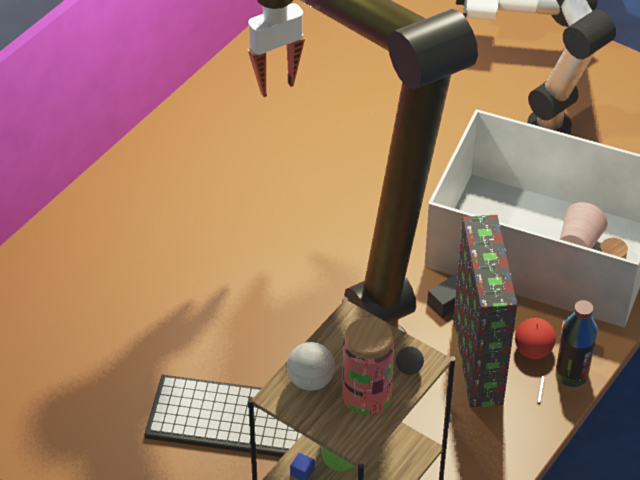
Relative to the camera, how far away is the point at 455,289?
117.12 inches

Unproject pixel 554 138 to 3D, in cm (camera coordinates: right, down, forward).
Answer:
(43.2, -18.7, 306.8)

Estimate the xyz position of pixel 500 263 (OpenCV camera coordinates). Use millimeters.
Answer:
(294, 38, 2712)

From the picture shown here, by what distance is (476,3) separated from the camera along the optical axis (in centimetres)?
332.5

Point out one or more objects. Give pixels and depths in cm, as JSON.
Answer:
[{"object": "box", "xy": [484, 310], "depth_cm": 265.6}, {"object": "bottle", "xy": [576, 346], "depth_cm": 279.6}]

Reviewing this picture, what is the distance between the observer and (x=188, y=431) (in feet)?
9.167

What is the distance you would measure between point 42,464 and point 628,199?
1.179 metres

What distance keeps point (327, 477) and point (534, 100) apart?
3.420 feet

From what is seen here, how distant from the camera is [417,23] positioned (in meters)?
2.263

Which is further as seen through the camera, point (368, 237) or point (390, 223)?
point (368, 237)

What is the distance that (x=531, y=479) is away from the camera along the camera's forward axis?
2749mm

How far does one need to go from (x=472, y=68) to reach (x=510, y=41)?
120 mm

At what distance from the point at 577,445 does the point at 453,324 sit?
0.712 metres

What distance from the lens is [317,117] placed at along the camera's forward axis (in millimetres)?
3331

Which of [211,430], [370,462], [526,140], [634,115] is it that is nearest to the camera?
[370,462]

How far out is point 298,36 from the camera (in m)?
2.774

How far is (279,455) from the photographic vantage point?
2.774 m

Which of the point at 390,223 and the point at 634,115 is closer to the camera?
the point at 390,223
